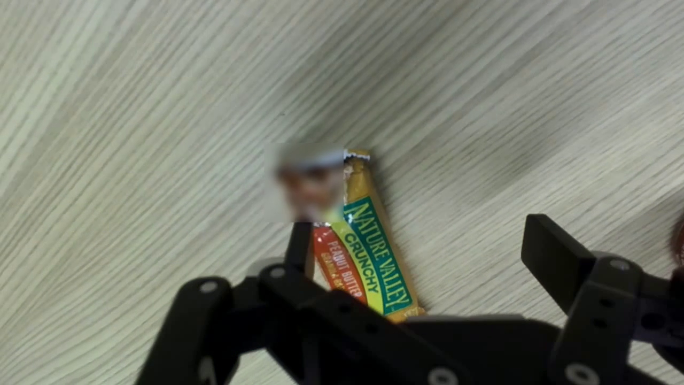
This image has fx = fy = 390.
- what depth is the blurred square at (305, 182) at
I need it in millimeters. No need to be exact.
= 191
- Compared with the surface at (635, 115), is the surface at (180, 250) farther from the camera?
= yes
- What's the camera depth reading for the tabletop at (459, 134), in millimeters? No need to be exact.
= 188
